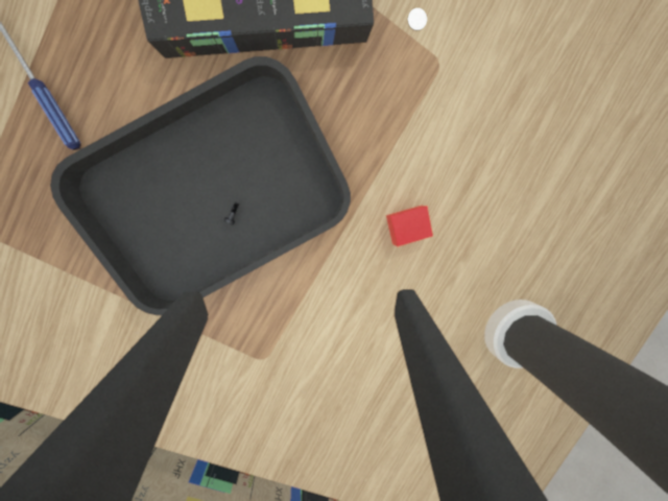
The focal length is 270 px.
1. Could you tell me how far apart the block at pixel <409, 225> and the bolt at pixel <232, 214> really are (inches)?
7.8 inches
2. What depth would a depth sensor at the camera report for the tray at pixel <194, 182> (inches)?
11.7 inches
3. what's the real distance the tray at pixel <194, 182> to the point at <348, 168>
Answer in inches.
6.7 inches
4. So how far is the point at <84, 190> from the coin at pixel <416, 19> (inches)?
15.6 inches
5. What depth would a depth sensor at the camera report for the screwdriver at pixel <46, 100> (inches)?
10.3 inches
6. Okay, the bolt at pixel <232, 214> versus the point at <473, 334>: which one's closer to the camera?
The bolt at pixel <232, 214>
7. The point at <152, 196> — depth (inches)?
11.7 inches
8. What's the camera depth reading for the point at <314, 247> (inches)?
12.9 inches
